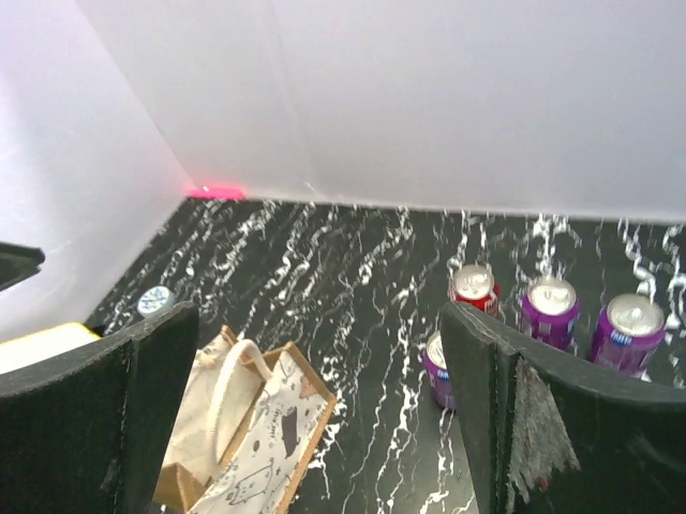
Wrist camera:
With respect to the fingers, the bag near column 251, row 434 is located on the left.
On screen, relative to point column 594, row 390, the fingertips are higher.
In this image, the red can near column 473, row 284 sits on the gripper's right.
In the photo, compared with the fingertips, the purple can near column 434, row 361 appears lower.
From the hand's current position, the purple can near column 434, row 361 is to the right.
